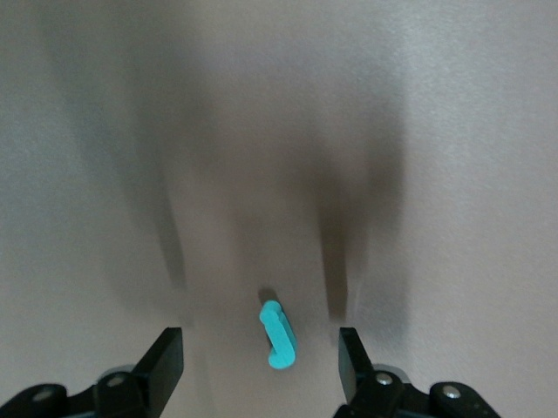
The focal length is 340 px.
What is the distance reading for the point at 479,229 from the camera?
0.453ft

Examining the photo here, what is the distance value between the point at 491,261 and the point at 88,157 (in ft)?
0.611

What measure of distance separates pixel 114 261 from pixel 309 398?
124 mm

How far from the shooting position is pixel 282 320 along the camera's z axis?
0.159 meters

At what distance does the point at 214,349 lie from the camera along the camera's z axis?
0.583 feet

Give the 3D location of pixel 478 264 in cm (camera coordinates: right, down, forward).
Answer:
(8.3, 2.2, 14.2)

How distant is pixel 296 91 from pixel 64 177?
0.120 meters

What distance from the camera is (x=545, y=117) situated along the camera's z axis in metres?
0.123

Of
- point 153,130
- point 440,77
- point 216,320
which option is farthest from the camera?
point 216,320

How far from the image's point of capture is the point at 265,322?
0.520 ft

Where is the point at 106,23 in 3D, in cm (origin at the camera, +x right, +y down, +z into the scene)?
(-7.3, -7.9, 14.0)

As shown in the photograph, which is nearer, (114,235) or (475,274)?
(475,274)

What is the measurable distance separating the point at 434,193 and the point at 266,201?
0.231ft

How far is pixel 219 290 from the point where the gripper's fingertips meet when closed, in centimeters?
3.2

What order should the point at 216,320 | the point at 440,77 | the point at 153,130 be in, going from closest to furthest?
1. the point at 440,77
2. the point at 153,130
3. the point at 216,320

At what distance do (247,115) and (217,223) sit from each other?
0.166 feet

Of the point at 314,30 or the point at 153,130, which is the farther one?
the point at 153,130

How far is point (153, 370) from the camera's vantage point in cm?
12.0

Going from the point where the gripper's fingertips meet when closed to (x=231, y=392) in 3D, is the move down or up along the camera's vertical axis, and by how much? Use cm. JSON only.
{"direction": "down", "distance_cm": 3.6}

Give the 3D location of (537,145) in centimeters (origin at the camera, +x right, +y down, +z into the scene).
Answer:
(9.6, -2.5, 12.6)

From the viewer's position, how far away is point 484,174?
132 millimetres

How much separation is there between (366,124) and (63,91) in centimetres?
13.5

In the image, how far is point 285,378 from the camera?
175mm

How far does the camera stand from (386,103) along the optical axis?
0.429ft

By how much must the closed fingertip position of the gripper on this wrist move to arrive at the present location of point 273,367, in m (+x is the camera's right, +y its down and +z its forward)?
(0.006, 0.018, 0.010)

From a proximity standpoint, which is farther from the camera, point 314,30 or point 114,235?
point 114,235

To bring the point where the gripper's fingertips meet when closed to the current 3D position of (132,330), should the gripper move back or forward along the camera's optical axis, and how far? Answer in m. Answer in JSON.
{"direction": "forward", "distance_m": 0.020}
